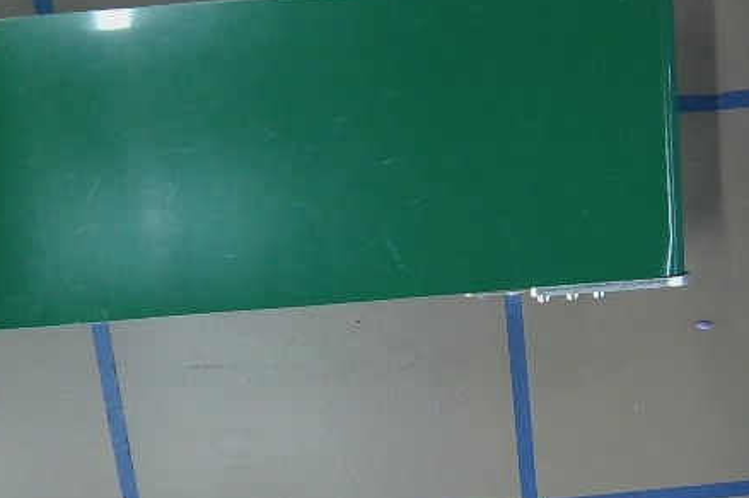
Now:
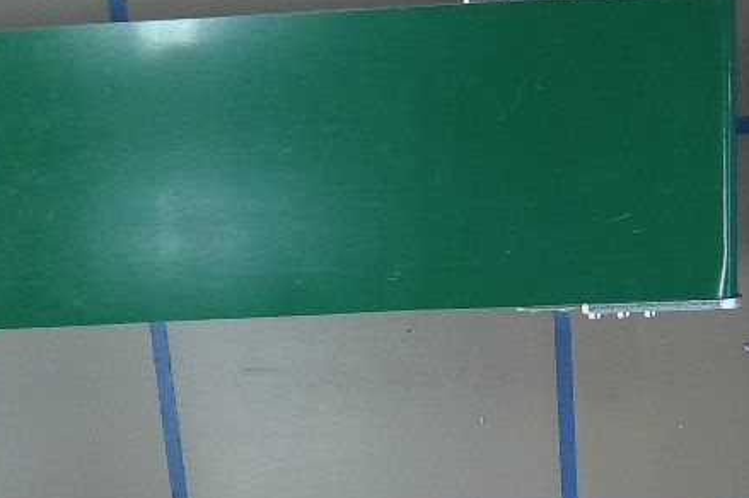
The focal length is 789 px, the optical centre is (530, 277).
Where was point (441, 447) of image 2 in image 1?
[397, 438]
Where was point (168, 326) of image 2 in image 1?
[111, 326]
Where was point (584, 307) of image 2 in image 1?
[532, 291]
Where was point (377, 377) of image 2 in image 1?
[329, 370]
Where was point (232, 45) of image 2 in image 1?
[161, 34]
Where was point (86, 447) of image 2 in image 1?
[31, 454]
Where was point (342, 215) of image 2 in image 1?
[282, 206]
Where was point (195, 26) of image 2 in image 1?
[121, 16]
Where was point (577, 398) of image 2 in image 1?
[532, 382]
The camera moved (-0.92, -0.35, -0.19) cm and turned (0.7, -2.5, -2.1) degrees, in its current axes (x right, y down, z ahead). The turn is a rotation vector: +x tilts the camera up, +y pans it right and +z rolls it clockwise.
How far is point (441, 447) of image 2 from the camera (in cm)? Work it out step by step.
Same point in image 1: (397, 438)
Lens distortion: small
Without the rotation = (397, 438) rotated by (-0.7, 2.5, 2.1) degrees = (426, 443)
Parallax in x = 426 - 441 = -15 px
Pixels from centre = 426 - 530 = -104 px
Depth = (focal length * move right - pixels from centre * move ahead) / parallax = (789 * (-0.92) - (-104) * (-0.19)) / (-15) = (-725.88 - 19.76) / (-15) = -745.64 / (-15) = 49.7 cm
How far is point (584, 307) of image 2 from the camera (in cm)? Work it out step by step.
Same point in image 1: (532, 291)
Lens distortion: small
Without the rotation = (532, 291) rotated by (-0.7, 2.5, 2.1) degrees = (566, 301)
Parallax in x = 566 - 584 = -18 px
Pixels from centre = 566 - 530 = 36 px
Depth = (focal length * move right - pixels from centre * move ahead) / parallax = (789 * (-0.92) - 36 * (-0.19)) / (-18) = (-725.88 - (-6.84)) / (-18) = -719.04 / (-18) = 39.9 cm
